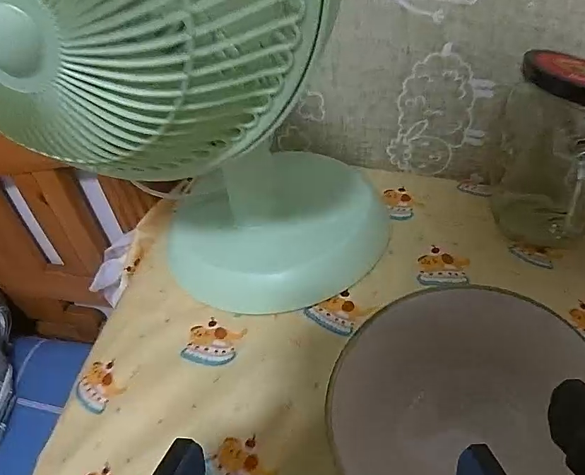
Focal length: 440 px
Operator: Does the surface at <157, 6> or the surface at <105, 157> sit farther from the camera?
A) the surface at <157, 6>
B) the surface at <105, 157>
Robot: B) the surface at <105, 157>
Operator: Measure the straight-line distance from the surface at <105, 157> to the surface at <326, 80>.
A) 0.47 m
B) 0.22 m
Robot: B) 0.22 m
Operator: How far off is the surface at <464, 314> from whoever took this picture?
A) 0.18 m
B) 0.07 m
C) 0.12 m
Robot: A) 0.18 m
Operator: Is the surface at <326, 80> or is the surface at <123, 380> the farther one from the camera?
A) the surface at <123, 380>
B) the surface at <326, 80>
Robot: B) the surface at <326, 80>
